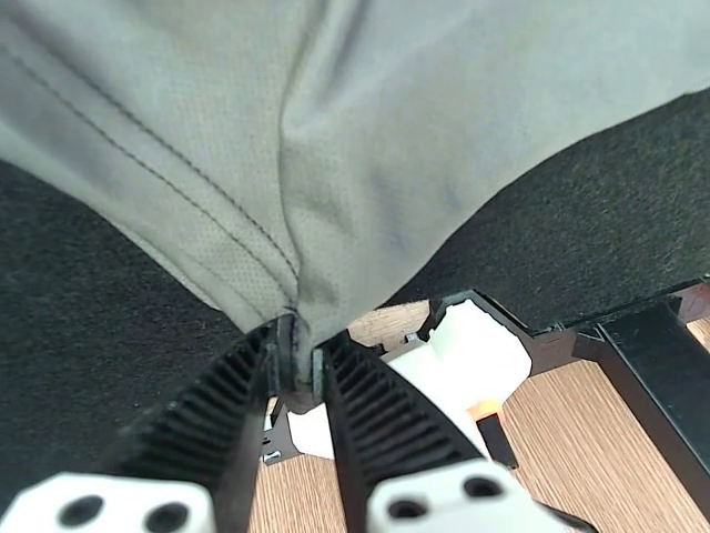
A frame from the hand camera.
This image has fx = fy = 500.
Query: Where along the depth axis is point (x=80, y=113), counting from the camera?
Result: Roughly 12.7cm.
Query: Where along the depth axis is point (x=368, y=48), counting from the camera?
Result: Roughly 13.2cm.
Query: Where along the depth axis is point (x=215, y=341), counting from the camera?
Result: Roughly 19.0cm.
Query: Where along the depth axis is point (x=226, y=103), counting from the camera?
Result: Roughly 13.2cm.
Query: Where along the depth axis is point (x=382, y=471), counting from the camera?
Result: Roughly 9.1cm.
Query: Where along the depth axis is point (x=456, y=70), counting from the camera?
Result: Roughly 14.2cm.
